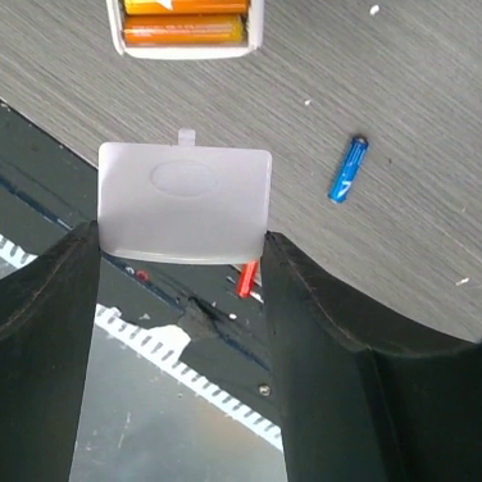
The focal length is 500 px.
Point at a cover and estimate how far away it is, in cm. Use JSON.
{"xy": [183, 204], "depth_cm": 14.0}
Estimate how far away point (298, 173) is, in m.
0.320
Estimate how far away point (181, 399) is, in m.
0.438
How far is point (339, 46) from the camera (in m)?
0.280
